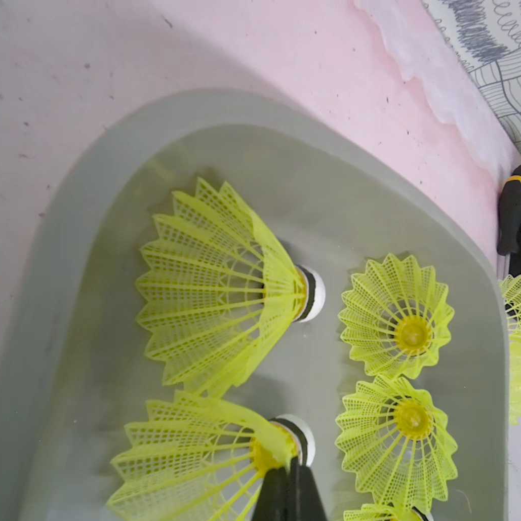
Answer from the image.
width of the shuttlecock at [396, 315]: 5.6 centimetres
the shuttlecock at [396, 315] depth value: 19.9 centimetres
